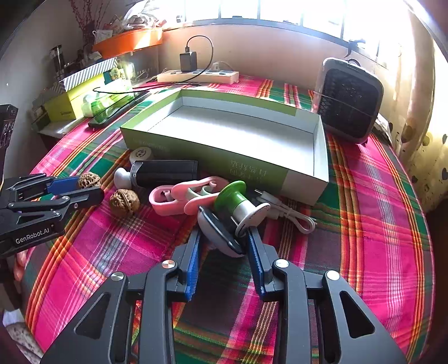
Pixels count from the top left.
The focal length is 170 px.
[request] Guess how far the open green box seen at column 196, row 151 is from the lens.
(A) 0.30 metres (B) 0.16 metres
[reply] B
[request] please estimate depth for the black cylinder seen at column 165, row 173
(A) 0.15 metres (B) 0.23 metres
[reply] A
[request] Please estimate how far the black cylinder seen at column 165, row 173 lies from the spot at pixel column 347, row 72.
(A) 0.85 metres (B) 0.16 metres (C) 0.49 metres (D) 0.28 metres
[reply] D
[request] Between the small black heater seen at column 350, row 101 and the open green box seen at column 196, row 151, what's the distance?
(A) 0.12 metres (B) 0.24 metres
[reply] B
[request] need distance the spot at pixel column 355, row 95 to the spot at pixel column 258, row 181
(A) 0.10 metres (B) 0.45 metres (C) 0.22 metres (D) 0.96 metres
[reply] C
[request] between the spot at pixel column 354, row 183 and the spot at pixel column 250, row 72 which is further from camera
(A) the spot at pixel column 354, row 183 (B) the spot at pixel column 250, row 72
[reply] B
